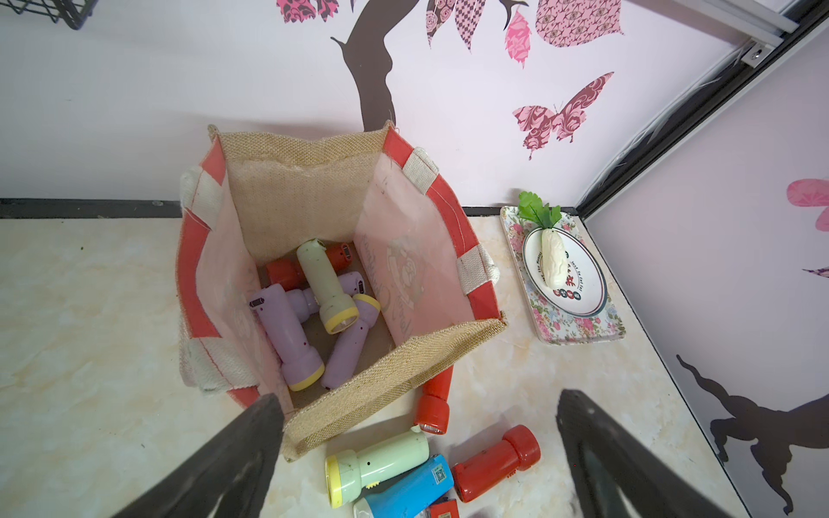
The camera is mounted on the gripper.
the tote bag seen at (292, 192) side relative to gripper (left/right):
left
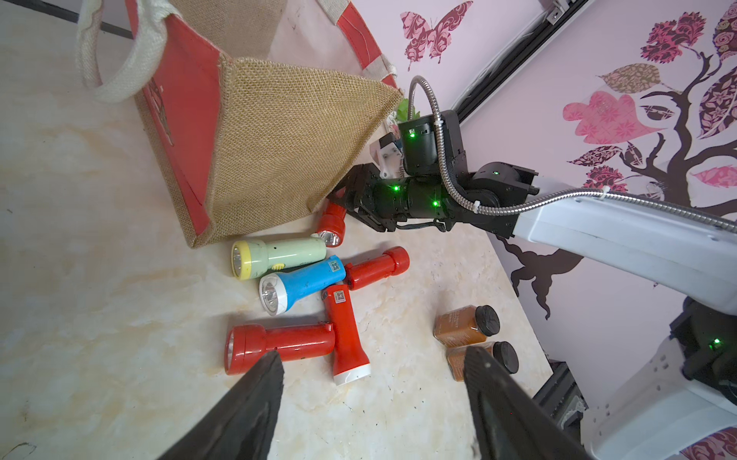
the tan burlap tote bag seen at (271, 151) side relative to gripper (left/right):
left
